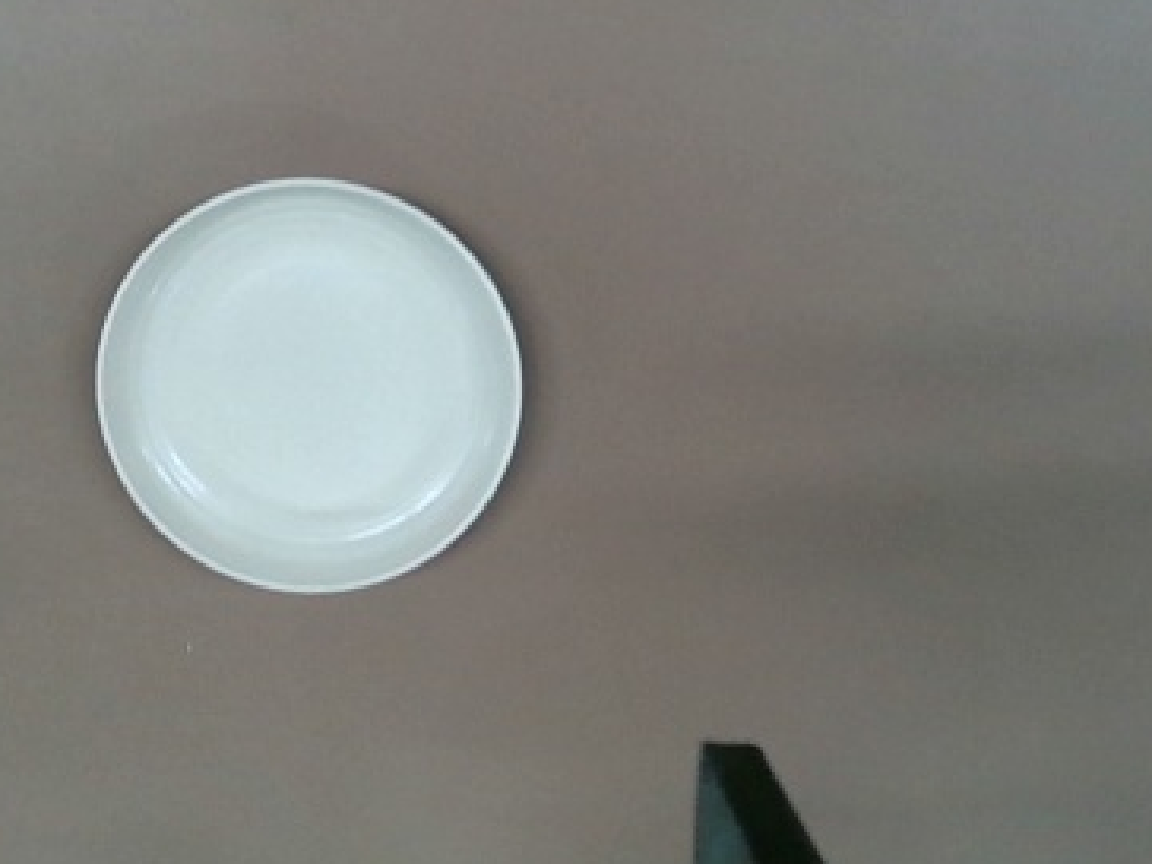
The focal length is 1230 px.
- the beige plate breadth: 0.20 metres.
